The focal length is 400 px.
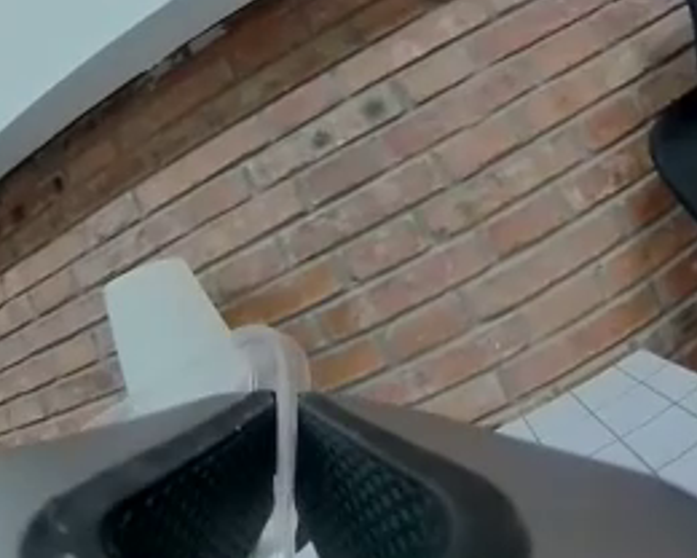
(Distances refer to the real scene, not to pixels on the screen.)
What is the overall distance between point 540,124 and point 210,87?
48.8cm

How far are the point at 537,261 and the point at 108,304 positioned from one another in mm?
548

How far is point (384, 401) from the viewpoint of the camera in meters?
0.567

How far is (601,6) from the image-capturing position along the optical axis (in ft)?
1.584

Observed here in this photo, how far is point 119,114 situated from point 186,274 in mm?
340

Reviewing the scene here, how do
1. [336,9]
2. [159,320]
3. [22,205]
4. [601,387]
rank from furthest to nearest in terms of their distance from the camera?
[22,205] > [336,9] > [601,387] > [159,320]

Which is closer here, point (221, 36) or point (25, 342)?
point (221, 36)

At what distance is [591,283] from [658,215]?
13.7 cm

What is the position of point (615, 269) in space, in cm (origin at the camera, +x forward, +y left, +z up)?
(52.0, -36.2, 0.2)

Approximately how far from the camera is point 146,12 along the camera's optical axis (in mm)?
410

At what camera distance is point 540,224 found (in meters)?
0.525

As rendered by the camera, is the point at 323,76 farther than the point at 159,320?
Yes

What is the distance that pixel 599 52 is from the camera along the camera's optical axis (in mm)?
494

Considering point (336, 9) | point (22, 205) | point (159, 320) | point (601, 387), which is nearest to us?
point (159, 320)

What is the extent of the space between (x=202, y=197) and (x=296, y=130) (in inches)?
6.86

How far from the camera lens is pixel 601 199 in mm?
514

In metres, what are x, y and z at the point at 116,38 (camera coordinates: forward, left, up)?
(0.419, 0.304, 0.312)

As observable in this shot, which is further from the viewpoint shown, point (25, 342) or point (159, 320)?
point (25, 342)

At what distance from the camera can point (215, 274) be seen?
22.78 inches

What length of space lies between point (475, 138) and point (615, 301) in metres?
0.292

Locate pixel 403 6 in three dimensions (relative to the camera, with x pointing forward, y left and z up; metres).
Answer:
(0.512, -0.092, 0.391)

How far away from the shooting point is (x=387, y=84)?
0.528 metres

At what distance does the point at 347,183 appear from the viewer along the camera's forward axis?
547 mm
